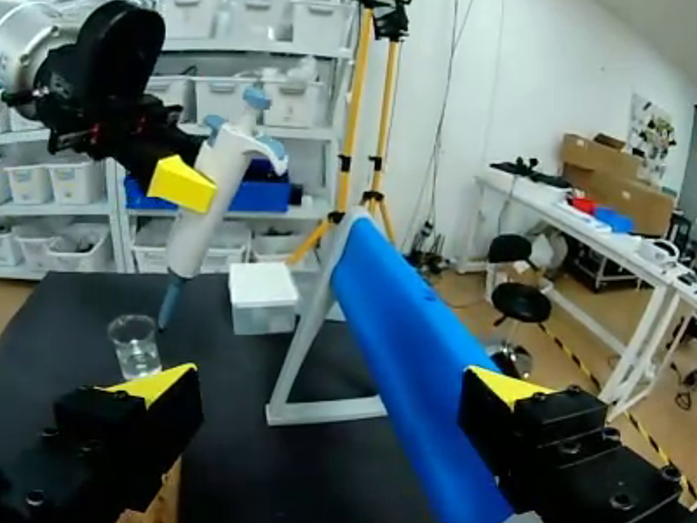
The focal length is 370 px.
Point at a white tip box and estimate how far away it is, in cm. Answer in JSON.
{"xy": [262, 300], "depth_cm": 55.4}
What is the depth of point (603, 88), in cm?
264.0
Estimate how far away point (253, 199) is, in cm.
175.0
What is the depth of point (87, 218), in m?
1.888
